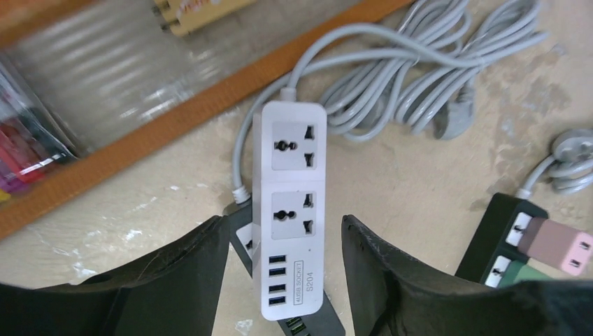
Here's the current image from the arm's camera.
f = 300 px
Tapping the white strip at x=291, y=161 on its left side as the camera sees it: will that move the white strip at x=291, y=161 away from the pink plug at x=556, y=245?
Answer:
no
Hand placement for shoving the pink plug at x=556, y=245 away from the gripper: right or left side of it, from the camera's view?
Answer:
left
